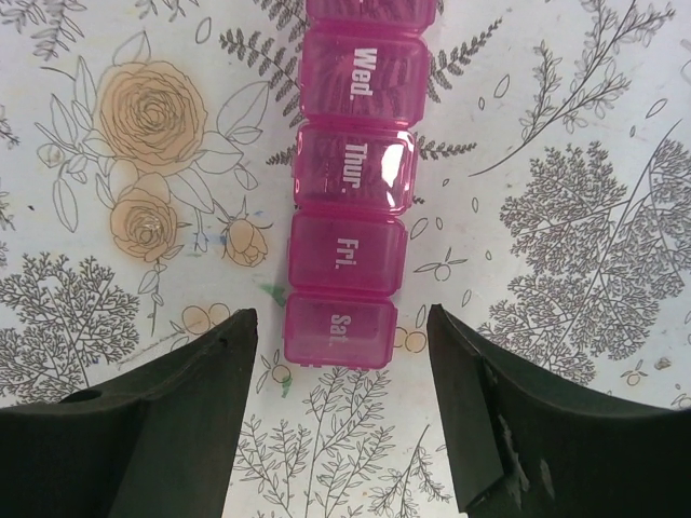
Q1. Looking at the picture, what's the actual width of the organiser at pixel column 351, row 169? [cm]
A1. 2.7 cm

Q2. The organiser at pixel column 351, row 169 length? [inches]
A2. 1.6 in

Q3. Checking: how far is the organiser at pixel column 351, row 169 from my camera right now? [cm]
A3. 13.8 cm

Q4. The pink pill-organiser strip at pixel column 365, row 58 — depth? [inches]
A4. 5.1 in

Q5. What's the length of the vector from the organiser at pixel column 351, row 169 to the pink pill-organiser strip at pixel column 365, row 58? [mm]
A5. 34 mm

